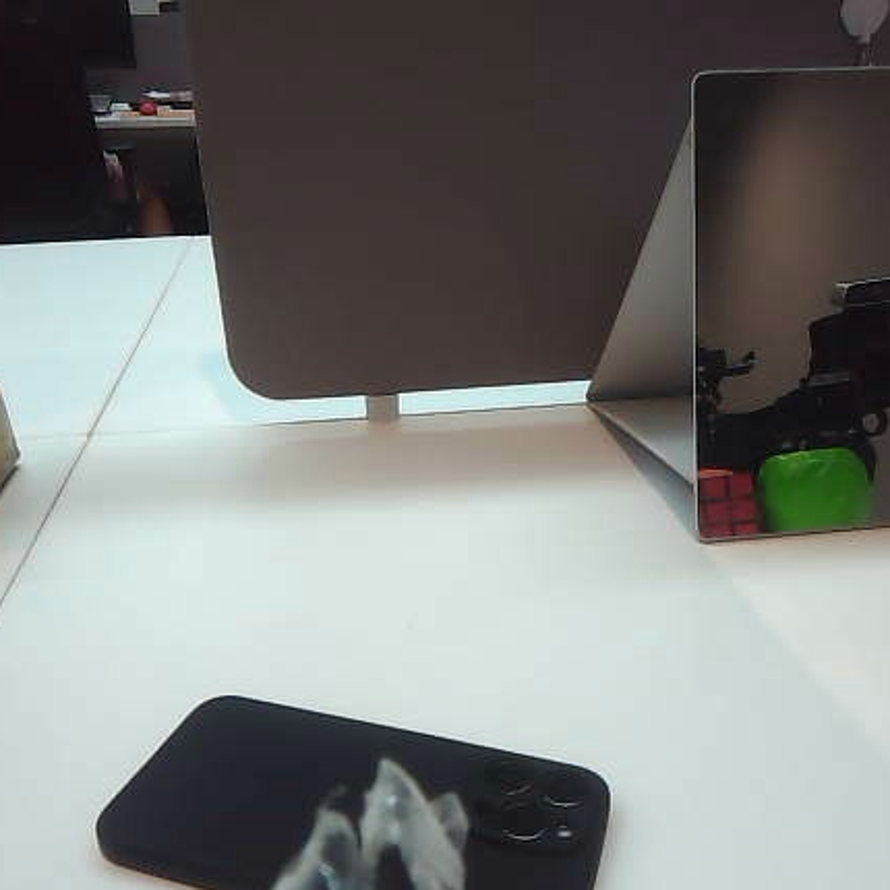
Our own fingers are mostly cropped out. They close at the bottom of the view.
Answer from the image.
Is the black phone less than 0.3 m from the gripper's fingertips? Yes
